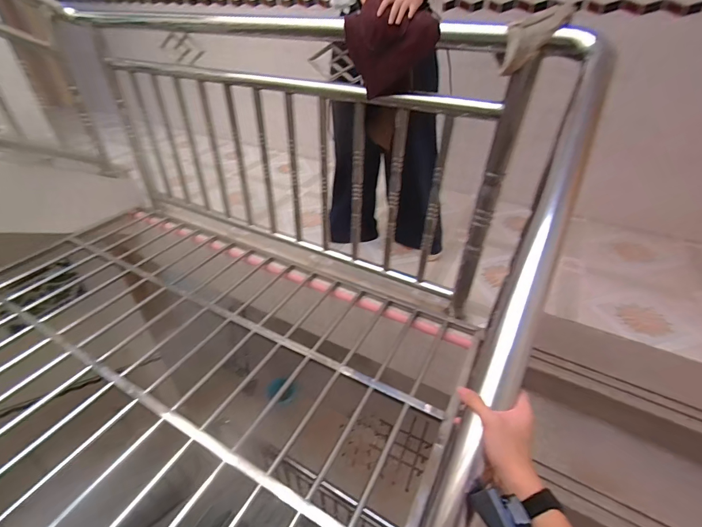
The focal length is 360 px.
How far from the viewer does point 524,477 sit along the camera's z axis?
1.394 feet

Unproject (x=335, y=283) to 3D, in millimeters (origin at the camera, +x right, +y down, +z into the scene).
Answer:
(-66, 82, 1463)

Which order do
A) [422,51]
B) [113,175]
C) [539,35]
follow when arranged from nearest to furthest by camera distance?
1. [539,35]
2. [422,51]
3. [113,175]

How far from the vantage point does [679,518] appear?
1197mm

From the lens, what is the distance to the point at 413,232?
64.17 inches

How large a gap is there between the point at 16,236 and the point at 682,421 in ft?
8.366

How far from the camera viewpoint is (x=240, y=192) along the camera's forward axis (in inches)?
62.52

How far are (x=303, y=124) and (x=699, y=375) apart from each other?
1.987 meters

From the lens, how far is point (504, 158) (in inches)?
37.63

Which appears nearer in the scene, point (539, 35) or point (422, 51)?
point (539, 35)

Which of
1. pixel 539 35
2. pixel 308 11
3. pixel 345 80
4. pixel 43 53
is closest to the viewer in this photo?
pixel 539 35

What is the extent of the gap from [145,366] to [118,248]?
35.54 inches

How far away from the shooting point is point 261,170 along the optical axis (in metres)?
1.446

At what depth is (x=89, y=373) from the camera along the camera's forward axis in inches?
41.81

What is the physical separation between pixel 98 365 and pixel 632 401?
5.335ft

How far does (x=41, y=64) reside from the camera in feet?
4.690

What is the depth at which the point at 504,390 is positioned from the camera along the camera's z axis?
0.509m

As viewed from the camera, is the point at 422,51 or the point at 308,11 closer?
the point at 422,51

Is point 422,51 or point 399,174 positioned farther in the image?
point 399,174

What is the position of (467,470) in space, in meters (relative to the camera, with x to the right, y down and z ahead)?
(0.152, 0.271, 0.471)

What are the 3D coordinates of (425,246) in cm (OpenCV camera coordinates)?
(25.4, -5.8, 125.0)

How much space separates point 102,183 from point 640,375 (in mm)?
2386

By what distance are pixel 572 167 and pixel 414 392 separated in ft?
3.066
